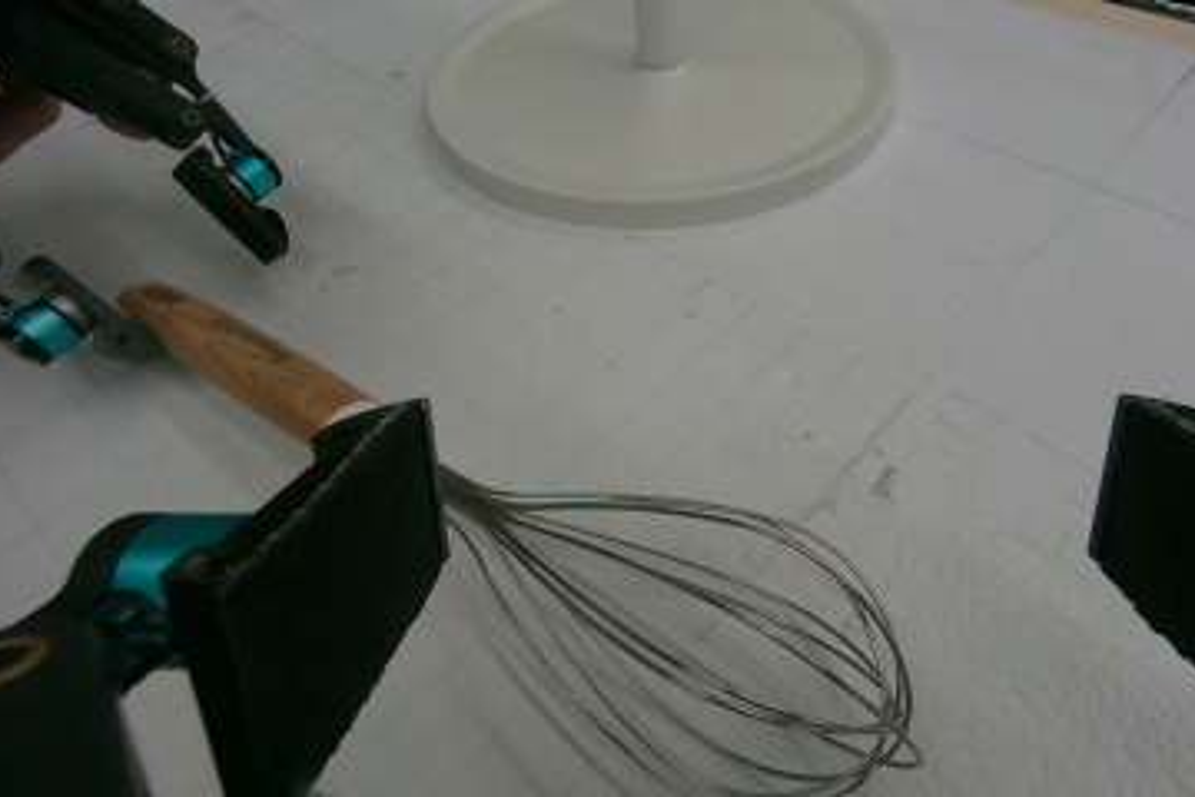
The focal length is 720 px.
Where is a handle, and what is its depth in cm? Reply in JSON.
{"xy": [257, 370], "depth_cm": 20.0}
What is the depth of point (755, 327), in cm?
23.0
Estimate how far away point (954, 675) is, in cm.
16.0
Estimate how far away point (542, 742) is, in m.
0.16
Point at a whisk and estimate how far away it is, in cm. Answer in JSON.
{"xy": [702, 625], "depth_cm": 17.0}
